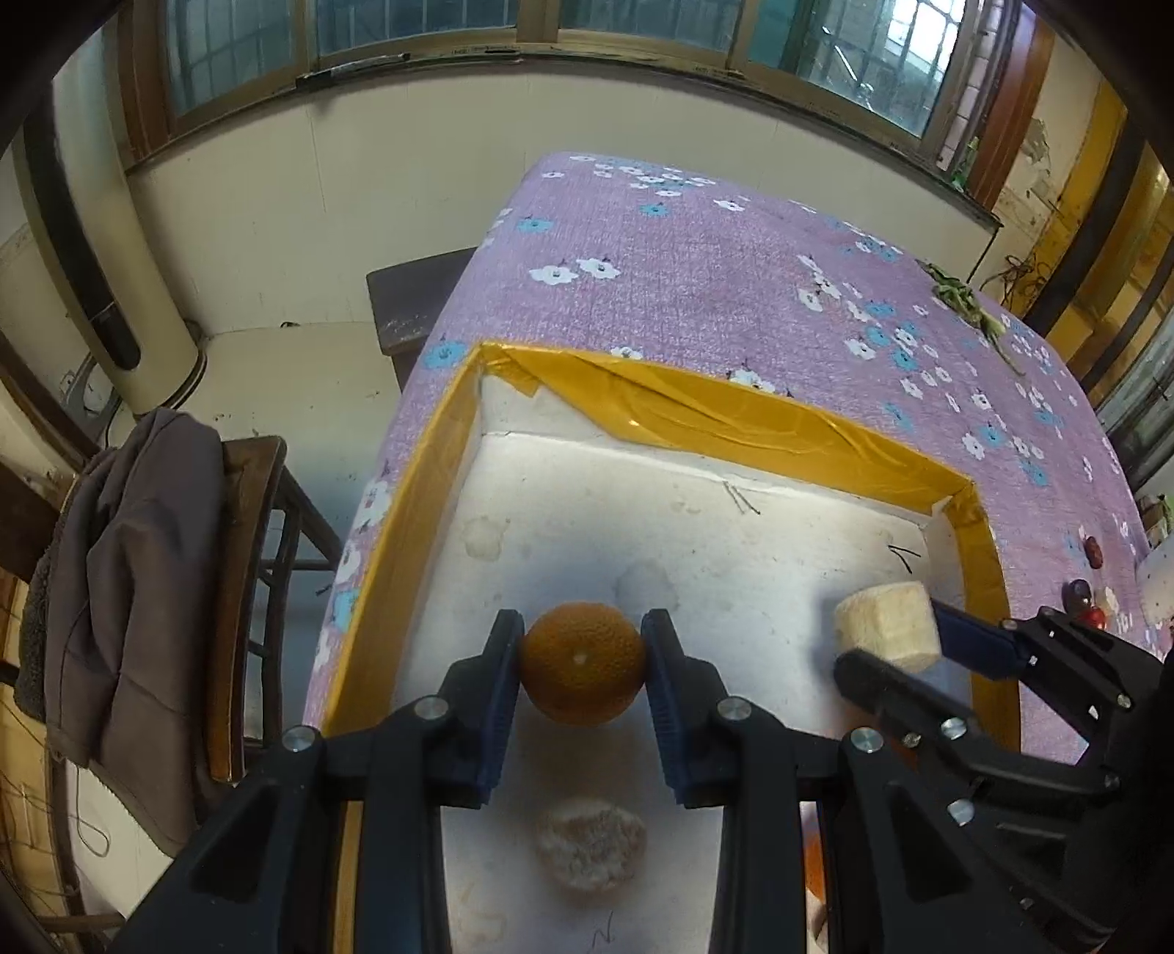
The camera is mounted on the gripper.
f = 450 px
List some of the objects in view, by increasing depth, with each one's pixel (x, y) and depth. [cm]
- beige round food piece: [593, 845]; 9.3 cm
- wooden chair: [258, 482]; 45.2 cm
- dark wooden stool: [407, 299]; 65.9 cm

